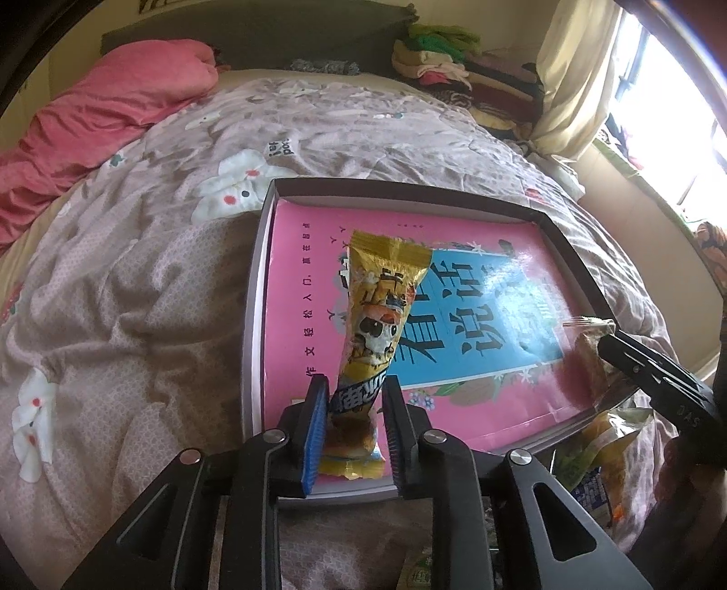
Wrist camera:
A string stretched from point (525, 466) to point (225, 314) would measure 162 mm.
A string stretched from point (206, 289) to point (427, 369) would measure 146 mm.
A string stretched from point (506, 251) to point (270, 354) would measure 235 mm.
Seen from the camera, point (525, 466) lies at a depth of 55 mm.
